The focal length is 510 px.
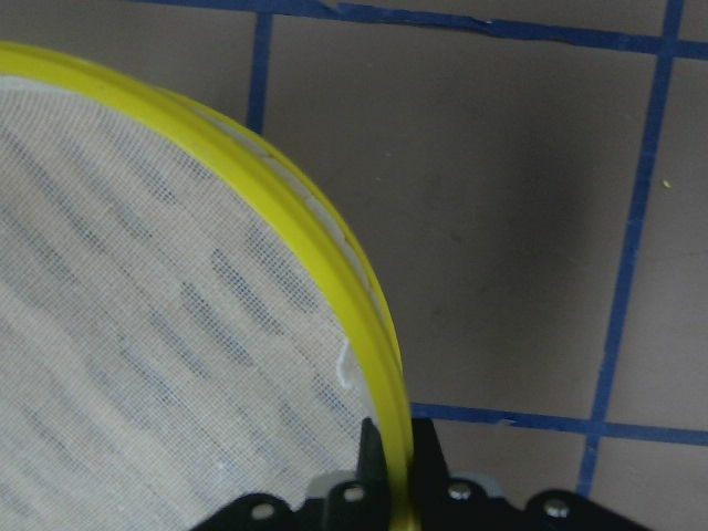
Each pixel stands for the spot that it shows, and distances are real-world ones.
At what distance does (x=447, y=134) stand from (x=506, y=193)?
0.164 ft

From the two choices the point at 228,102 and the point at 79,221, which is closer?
the point at 79,221

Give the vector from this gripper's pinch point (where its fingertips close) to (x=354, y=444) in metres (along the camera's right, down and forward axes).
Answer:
(-0.012, 0.001, 0.008)

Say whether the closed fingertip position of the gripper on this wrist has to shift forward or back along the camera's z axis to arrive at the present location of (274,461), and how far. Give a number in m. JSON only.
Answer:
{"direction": "forward", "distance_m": 0.019}

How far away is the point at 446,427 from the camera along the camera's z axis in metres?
0.33

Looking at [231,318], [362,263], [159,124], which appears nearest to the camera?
[159,124]

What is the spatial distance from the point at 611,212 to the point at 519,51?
0.11m

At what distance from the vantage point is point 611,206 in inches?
12.23

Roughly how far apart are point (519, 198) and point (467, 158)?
1.57 inches

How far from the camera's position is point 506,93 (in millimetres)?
302

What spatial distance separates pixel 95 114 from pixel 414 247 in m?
0.20

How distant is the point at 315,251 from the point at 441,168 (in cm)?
19.8

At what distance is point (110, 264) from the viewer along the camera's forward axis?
0.17 metres

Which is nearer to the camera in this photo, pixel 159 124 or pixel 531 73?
pixel 159 124

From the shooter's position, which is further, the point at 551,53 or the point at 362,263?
the point at 551,53

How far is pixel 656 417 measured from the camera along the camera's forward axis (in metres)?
0.33

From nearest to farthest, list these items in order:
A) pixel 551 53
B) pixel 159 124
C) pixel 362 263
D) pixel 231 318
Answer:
pixel 159 124 → pixel 362 263 → pixel 231 318 → pixel 551 53

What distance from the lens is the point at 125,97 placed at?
0.12 metres

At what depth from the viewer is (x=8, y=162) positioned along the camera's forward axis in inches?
6.36

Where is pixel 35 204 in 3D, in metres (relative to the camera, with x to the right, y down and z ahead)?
(-0.104, -0.020, 0.166)

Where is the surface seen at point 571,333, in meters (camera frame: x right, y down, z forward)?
(0.135, 0.043, 0.323)

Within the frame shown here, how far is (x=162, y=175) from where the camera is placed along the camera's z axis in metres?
0.16

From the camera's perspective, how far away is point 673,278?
31.7cm

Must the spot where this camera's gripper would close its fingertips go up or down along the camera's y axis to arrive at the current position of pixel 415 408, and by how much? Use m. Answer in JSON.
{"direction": "down", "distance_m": 0.035}

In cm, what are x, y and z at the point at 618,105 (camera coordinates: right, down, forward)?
(15.4, -9.4, 30.2)

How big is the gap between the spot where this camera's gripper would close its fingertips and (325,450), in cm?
2.6

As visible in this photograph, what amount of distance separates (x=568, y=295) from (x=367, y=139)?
0.513 feet
